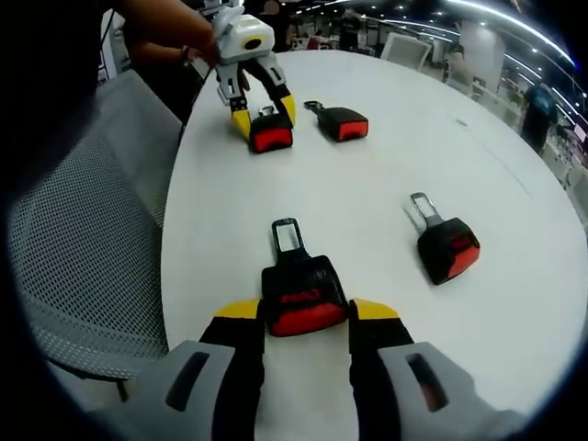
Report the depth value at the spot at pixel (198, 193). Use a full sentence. Looking through the camera, the spot at pixel (198, 193) is about 205 millimetres away.
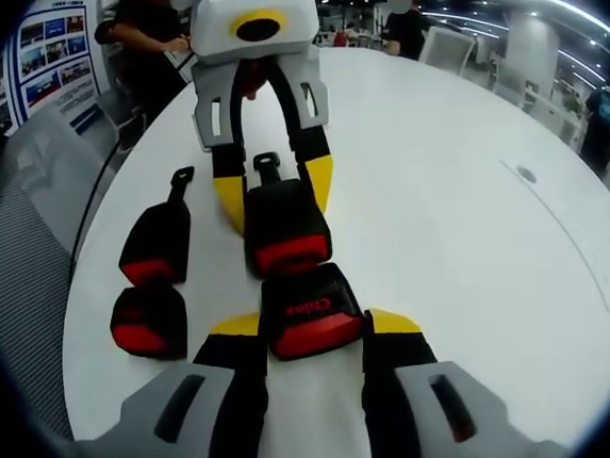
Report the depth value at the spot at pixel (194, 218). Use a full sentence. Looking through the camera, the spot at pixel (194, 218) is about 191 millimetres away.
